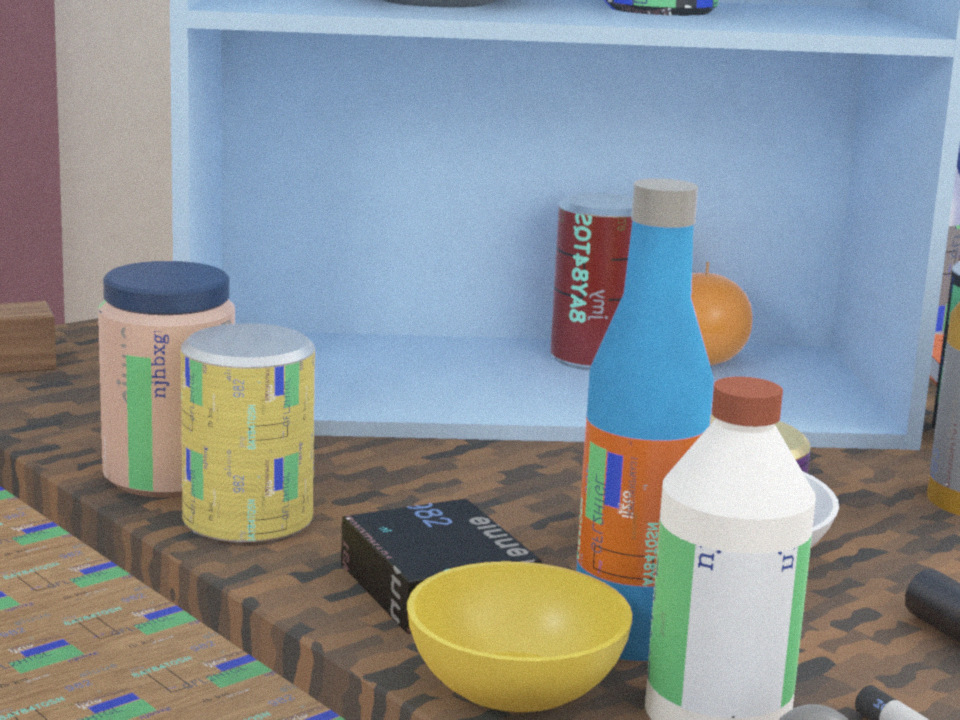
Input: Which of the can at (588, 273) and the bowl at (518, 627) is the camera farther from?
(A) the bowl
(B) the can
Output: (B) the can
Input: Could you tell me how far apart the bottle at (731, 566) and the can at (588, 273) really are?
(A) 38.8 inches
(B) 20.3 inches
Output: (B) 20.3 inches
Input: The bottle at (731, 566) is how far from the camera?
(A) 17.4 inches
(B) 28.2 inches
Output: (B) 28.2 inches
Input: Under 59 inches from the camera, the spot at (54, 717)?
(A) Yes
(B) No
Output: (B) No
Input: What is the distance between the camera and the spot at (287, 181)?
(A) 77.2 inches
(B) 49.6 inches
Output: (B) 49.6 inches
